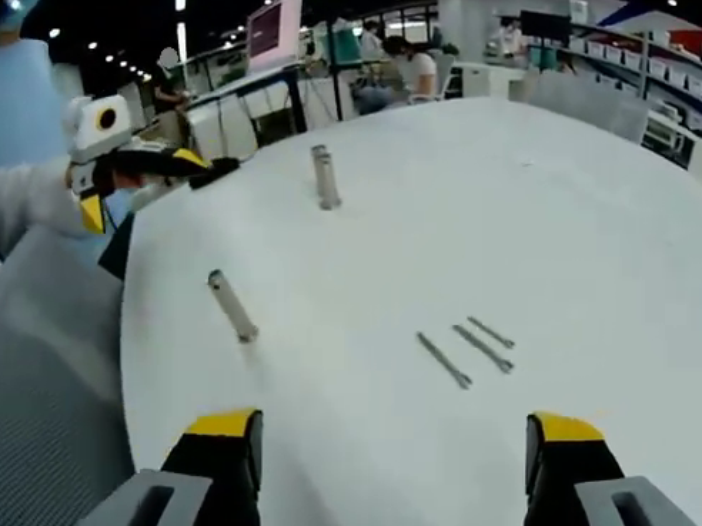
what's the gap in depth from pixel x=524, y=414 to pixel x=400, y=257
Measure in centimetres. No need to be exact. 13 cm
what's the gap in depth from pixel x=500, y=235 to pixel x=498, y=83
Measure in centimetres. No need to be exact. 240 cm
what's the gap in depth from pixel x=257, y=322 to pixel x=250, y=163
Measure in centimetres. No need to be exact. 34 cm
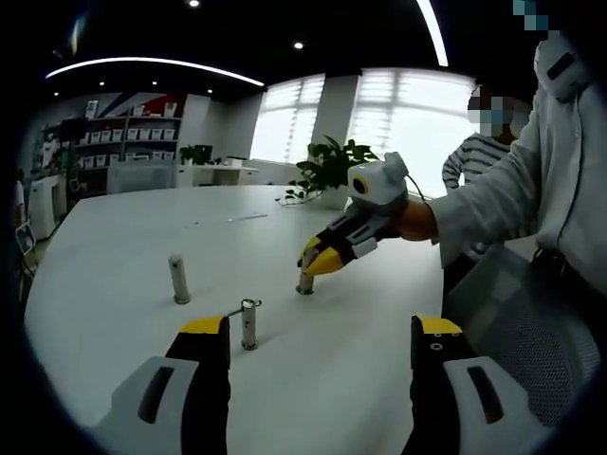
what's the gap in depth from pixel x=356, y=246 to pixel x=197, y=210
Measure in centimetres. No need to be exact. 33 cm
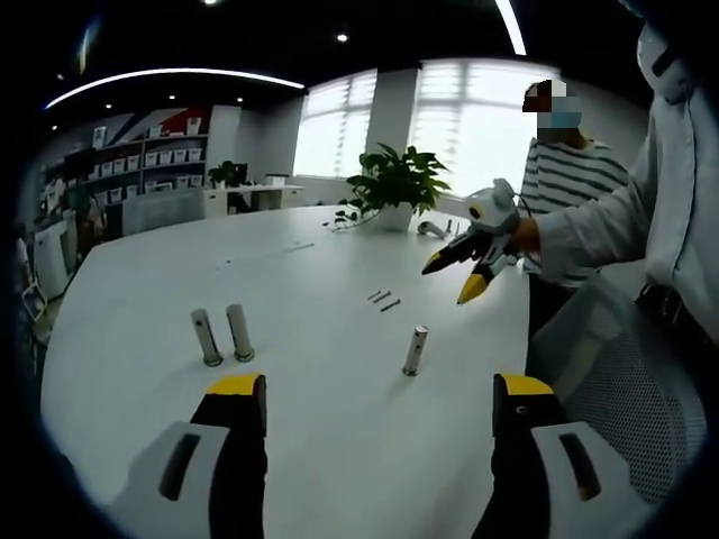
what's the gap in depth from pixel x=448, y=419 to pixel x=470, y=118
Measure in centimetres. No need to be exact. 187 cm
